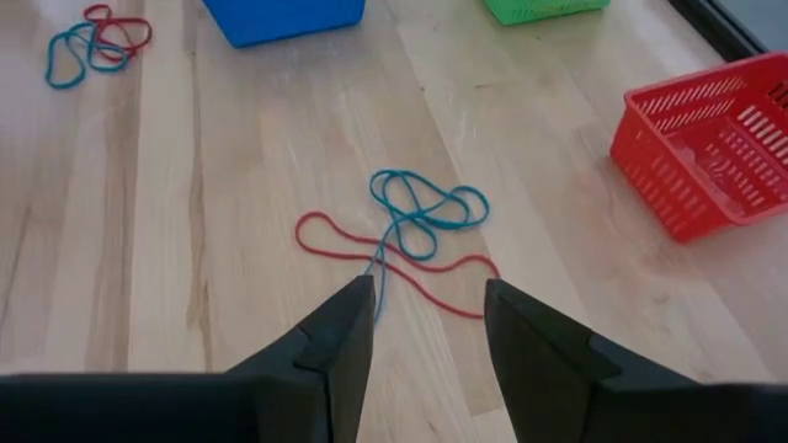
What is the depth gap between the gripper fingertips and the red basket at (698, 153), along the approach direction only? 23 centimeters.
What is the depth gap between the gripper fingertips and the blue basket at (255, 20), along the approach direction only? 29 centimeters.
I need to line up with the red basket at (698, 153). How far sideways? 24 centimeters right.
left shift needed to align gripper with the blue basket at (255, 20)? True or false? True.
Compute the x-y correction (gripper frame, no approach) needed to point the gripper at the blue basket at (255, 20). 13 centimeters left, 10 centimeters up.
